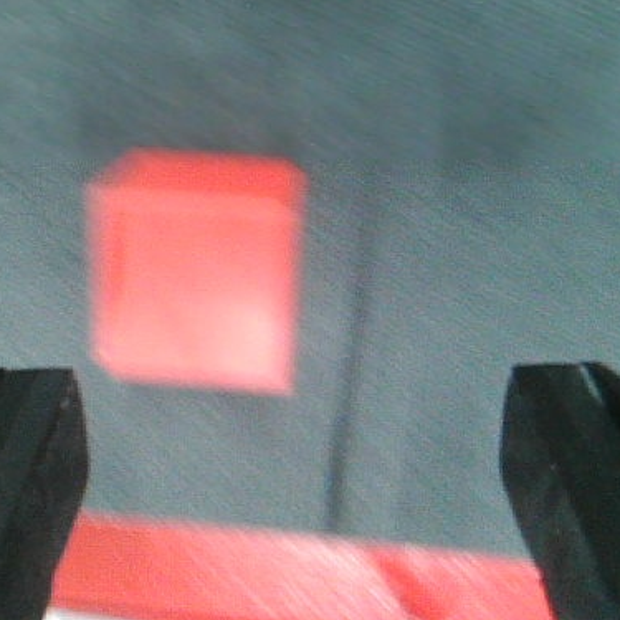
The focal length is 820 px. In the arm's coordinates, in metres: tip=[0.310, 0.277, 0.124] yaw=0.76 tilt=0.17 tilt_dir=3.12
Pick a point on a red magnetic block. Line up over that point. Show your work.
Red magnetic block: pixel (194, 233)
Spot straight below the gripper: (298, 333)
Gap right in the picture ~ -0.018 m
Gap up in the picture ~ 0.017 m
Picture right, in the arm's axes = (cos(yaw), sin(yaw)) = (cos(0.76), sin(0.76)) = (0.725, 0.689)
Picture up, in the arm's axes = (-sin(yaw), cos(yaw)) = (-0.689, 0.725)
Move = gap right * picture right + gap up * picture up = -0.018 * (0.725, 0.689) + 0.017 * (-0.689, 0.725) = (-0.025, 0.000) m
Target = tip + move = (0.310, 0.277) + (-0.025, 0.000) = (0.285, 0.277) m
Distance to move = sqrt((-0.025)**2 + 0.000**2) = 0.025 m
Lined up before moving (within 0.02 m)? 0.025 >= 0.02, so no
